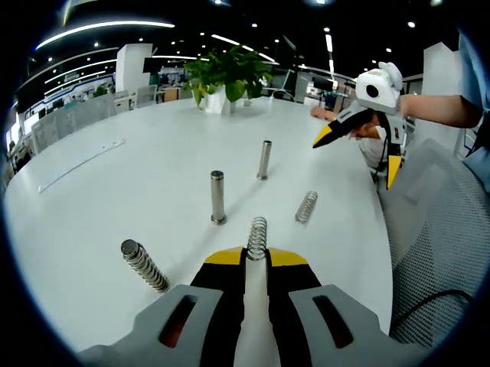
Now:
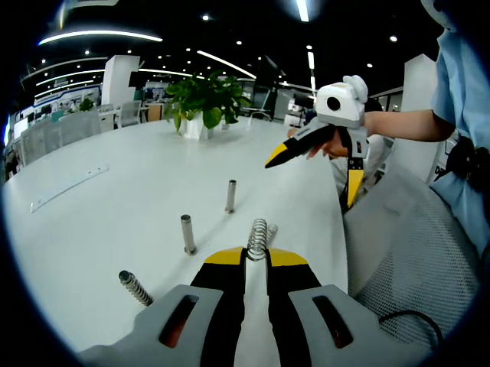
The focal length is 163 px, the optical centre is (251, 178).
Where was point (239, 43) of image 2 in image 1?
[254, 25]
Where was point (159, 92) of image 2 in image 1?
[175, 78]
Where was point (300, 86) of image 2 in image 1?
[318, 69]
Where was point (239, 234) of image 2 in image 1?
[274, 201]
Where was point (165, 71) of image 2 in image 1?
[180, 56]
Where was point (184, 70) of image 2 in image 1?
[199, 55]
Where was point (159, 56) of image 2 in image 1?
[172, 42]
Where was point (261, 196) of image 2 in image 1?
[293, 164]
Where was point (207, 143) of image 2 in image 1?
[230, 117]
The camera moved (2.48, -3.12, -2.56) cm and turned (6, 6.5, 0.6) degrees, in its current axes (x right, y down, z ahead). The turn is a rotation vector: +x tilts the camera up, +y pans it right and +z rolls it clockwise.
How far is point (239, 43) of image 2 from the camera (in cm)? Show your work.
In image 1: (254, 25)
Lens distortion: too large to triangulate
Estimated depth: about 334.4 cm
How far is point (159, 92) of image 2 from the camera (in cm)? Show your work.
In image 1: (175, 78)
Lens distortion: too large to triangulate
Estimated depth: about 461.7 cm
